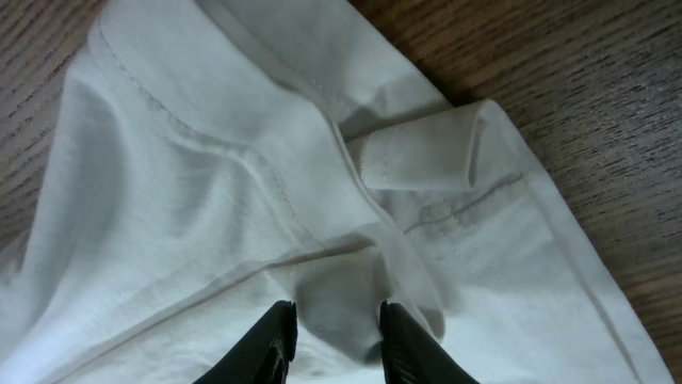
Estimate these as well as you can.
For this image, determine the depth of point (x=112, y=107).
about 9.8 cm
Point (x=590, y=83) or point (x=598, y=324): which one is farther away from the camera?
point (x=598, y=324)
In this picture, how far from the camera is point (x=348, y=65)?
about 8.6 cm
What distance is point (x=571, y=143) from the camera at?
about 8.9 cm
depth of point (x=593, y=143)
about 8.8 cm
Compute the depth of point (x=642, y=22) in camera coordinates.
about 7.5 cm
